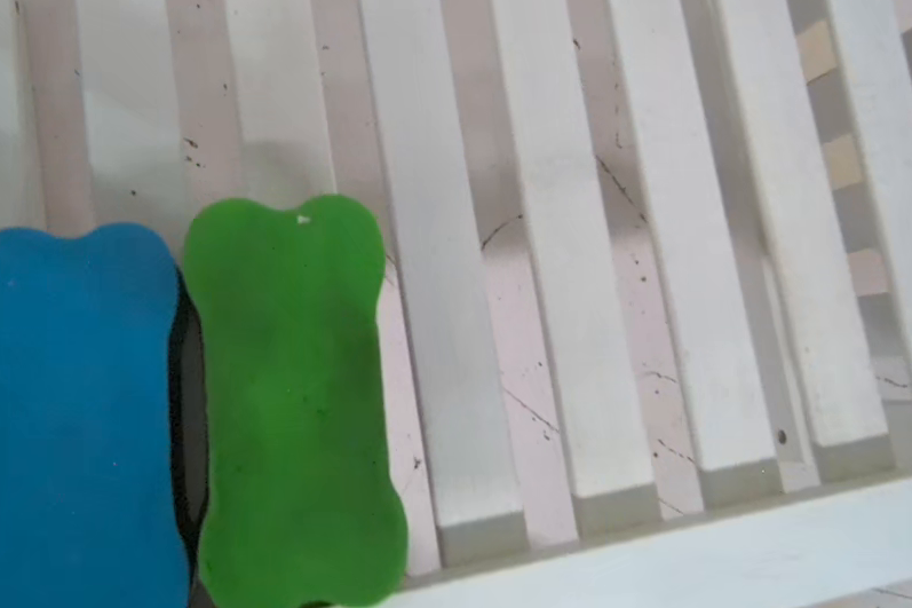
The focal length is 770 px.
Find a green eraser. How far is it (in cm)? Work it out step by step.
Pixel: (303, 533)
Edge pixels: (207, 412), (382, 403)
Size in the image = √((382 − 207)² + (412 − 403)²) = 175 px
True size ≈ 3.2 cm
Depth = focal length × true size / size in the image = 770 × 3.2 / 175 = 14.1 cm
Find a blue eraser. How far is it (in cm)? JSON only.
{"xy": [74, 576], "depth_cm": 13.1}
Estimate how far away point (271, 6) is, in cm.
17.1
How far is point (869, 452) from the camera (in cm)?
18.0
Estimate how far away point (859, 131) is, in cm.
19.4
